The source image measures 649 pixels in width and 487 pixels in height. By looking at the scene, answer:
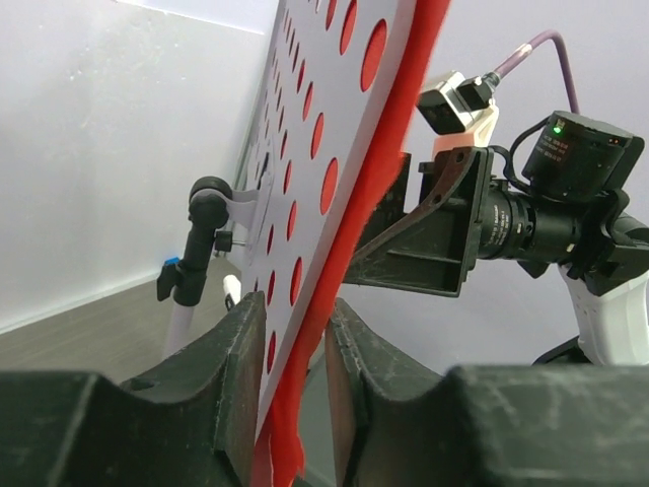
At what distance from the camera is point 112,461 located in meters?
0.037

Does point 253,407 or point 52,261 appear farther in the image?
point 52,261

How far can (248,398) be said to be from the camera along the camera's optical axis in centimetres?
10.4

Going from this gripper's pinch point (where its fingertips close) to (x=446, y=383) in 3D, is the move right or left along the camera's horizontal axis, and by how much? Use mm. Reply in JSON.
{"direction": "right", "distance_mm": 22}

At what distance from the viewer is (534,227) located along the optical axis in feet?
1.139

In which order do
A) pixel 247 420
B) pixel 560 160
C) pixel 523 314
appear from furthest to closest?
pixel 523 314 → pixel 560 160 → pixel 247 420

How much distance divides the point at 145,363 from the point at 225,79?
60.5 centimetres

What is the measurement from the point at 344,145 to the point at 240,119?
3.190 ft

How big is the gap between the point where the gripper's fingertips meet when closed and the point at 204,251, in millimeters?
219

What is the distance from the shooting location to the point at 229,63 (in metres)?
0.915

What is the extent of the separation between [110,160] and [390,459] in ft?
2.812

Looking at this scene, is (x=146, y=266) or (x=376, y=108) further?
(x=146, y=266)

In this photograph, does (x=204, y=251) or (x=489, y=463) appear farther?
(x=204, y=251)

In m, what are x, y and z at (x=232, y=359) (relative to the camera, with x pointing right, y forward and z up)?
(-0.018, 0.086, -0.023)

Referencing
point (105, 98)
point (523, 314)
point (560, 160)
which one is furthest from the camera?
point (523, 314)

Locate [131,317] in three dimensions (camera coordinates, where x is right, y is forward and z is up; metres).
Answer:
(-0.407, 0.896, -0.155)

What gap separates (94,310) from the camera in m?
0.870

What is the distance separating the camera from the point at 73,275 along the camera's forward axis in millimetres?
851

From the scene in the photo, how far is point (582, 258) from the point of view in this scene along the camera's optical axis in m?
0.370

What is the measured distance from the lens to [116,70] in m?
0.710

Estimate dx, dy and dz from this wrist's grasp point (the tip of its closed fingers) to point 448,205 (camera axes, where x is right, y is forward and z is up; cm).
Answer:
(9.4, 15.0, 4.4)

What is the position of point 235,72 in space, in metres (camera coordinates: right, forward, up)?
(-0.195, 0.943, 0.372)

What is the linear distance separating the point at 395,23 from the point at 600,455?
9.5 cm

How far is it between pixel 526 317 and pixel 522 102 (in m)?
0.394

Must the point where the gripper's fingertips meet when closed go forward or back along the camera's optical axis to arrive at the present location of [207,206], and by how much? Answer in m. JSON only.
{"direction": "forward", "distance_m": 0.169}

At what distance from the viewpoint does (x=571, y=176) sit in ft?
1.078

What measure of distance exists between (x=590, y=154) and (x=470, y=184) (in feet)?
0.306
